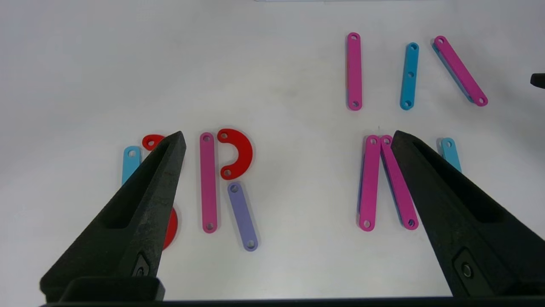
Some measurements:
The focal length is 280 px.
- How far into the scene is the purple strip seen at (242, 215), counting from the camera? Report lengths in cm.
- Approximately 34.3 cm.
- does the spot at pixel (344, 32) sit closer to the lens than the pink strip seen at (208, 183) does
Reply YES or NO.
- NO.
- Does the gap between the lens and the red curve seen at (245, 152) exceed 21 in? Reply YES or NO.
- NO.
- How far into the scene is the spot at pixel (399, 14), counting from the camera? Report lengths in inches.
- Approximately 18.2 in.
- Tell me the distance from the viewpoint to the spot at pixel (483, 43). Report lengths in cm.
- Approximately 46.0 cm.
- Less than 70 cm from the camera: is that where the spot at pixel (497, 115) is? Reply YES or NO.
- YES.
